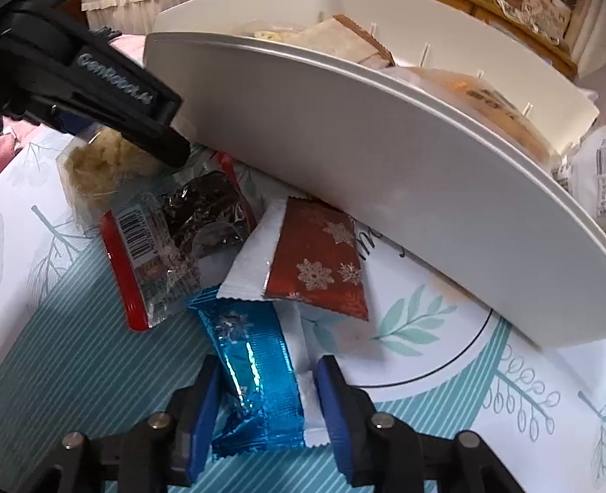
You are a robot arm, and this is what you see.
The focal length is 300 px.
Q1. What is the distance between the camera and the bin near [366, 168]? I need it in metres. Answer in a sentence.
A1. Relative to the camera, the bin near [366, 168] sits at a depth of 0.142 metres.

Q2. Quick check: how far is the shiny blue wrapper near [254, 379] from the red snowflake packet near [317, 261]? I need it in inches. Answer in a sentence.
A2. The red snowflake packet near [317, 261] lies at a distance from the shiny blue wrapper near [254, 379] of about 2.3 inches.

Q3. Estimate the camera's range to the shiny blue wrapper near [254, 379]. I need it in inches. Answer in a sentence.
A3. The shiny blue wrapper near [254, 379] lies at roughly 4.4 inches from the camera.

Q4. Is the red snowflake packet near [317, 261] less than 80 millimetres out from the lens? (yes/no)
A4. No

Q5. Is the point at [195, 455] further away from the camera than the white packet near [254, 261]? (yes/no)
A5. No

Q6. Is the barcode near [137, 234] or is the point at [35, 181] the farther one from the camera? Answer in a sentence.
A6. Given the barcode near [137, 234] and the point at [35, 181], the farther one from the lens is the point at [35, 181].

